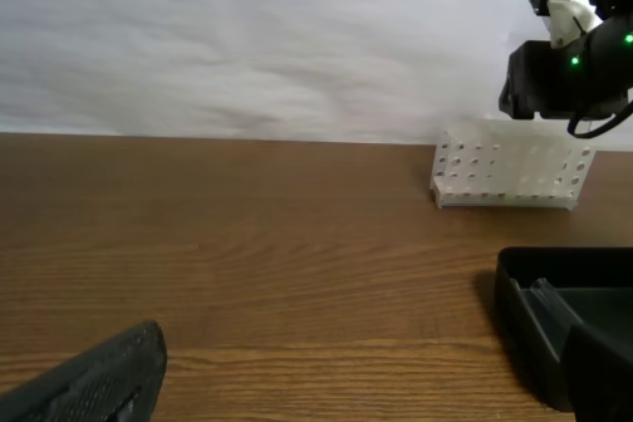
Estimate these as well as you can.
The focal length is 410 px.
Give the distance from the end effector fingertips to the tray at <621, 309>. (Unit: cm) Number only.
35.7
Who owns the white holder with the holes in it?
Can't tell from the photo.
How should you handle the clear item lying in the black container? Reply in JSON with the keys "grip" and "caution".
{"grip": "Close your fingers gently around it and lift it slowly", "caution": "It is see-through, so check its edges before closing, and avoid hitting the container's wall"}
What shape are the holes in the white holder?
Round.
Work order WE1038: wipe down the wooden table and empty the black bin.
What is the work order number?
WE1038
